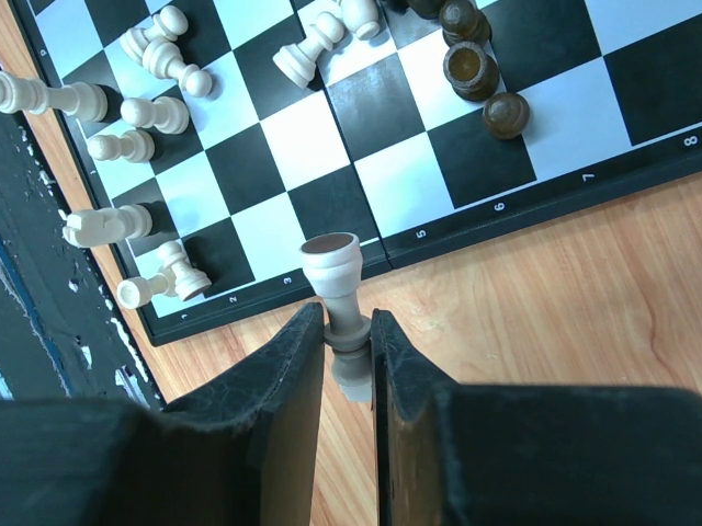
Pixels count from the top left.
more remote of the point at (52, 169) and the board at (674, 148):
point at (52, 169)
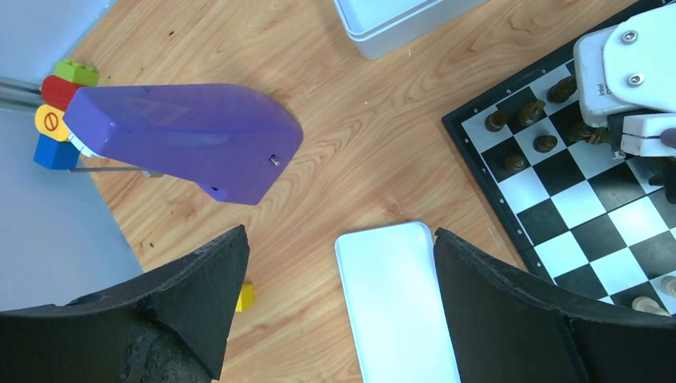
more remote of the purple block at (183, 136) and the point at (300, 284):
point at (300, 284)
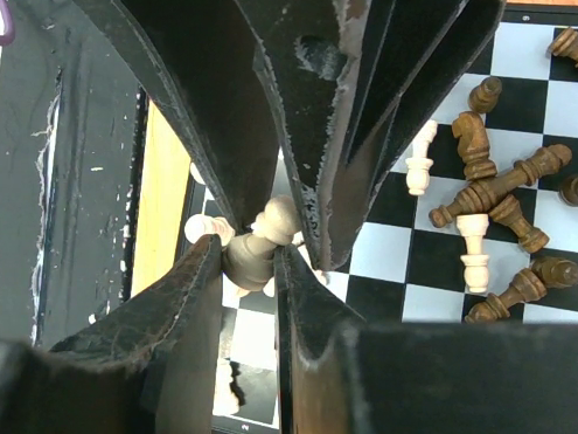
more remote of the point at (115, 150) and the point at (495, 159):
point at (115, 150)
